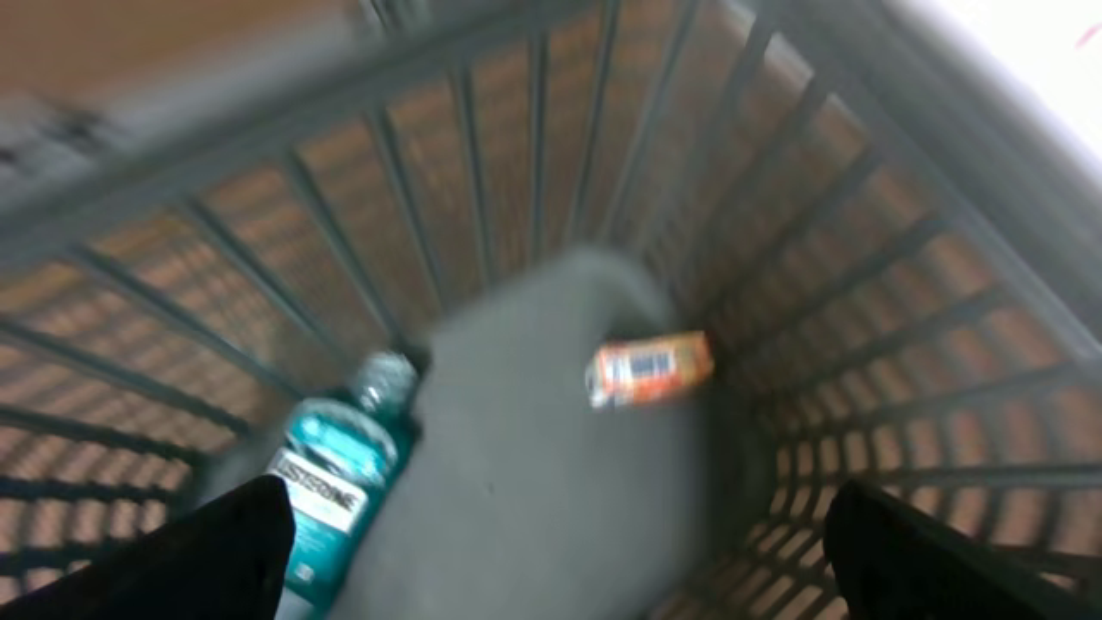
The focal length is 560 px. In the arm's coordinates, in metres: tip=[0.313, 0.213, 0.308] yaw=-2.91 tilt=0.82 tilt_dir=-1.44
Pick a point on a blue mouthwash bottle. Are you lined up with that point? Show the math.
Blue mouthwash bottle: at (338, 464)
Going straight down, the gripper lands at: (500, 517)
Error right in the image ≈ -0.098 m
Error up in the image ≈ 0.028 m
Image right, in the arm's axes = (cos(yaw), sin(yaw)) = (cos(-2.91), sin(-2.91)) = (-0.973, -0.230)
Image up, in the arm's axes = (-sin(yaw), cos(yaw)) = (0.230, -0.973)
Move = error right · image right + error up · image up = -0.098 · (-0.973, -0.230) + 0.028 · (0.230, -0.973) = (0.102, -0.005) m
Goal = tip + move = (0.313, 0.213) + (0.102, -0.005) = (0.415, 0.208) m
Distance to move = √(0.102² + (-0.005)²) = 0.102 m
Lined up (within 0.02 m)? 0.102 ≥ 0.02, so no
